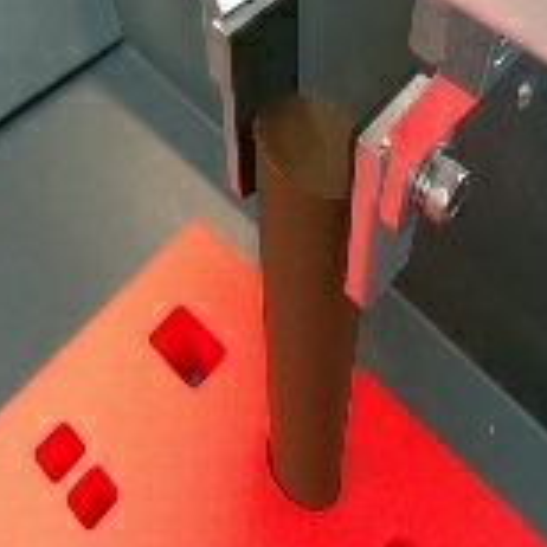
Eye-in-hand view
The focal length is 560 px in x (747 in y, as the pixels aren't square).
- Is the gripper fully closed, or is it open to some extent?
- The gripper is open to some extent, as its fingers are held apart.
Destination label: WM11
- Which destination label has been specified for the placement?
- The specified destination label is WM11.
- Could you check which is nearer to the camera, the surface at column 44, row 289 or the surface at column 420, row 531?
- the surface at column 420, row 531
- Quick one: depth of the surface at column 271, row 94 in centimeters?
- ~14.8 cm
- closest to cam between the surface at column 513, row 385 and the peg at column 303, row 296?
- the peg at column 303, row 296
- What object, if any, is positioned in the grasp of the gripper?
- A brown cylinder is positioned in the grasp of the gripper.
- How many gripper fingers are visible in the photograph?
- Two gripper fingers
